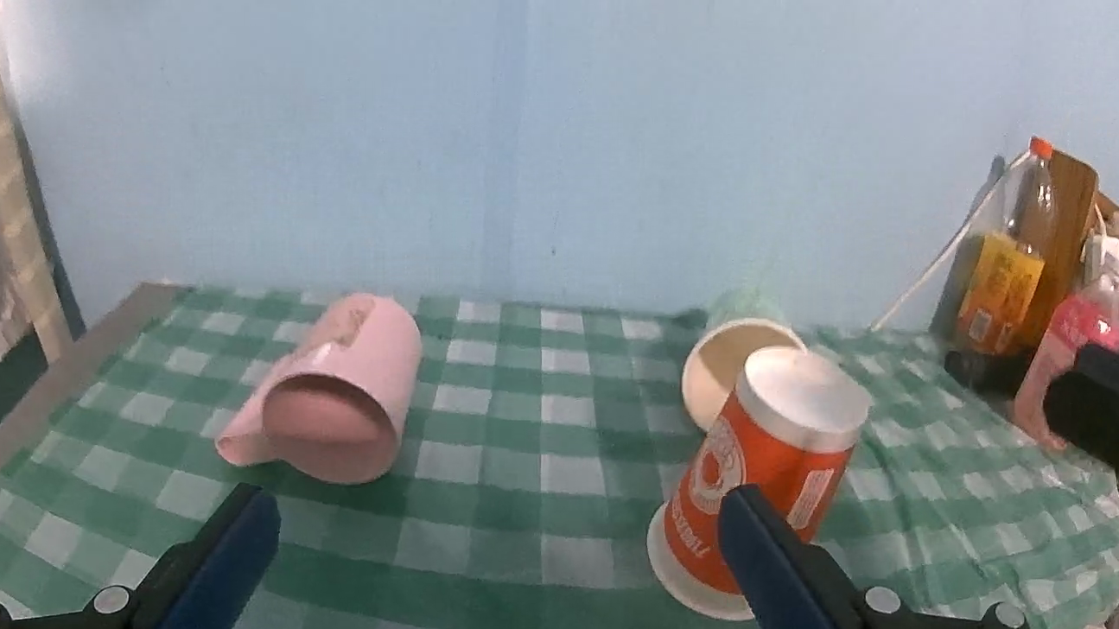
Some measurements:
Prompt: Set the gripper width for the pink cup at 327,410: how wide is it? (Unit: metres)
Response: 0.074

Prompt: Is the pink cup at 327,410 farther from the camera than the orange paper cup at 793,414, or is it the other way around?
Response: pink cup

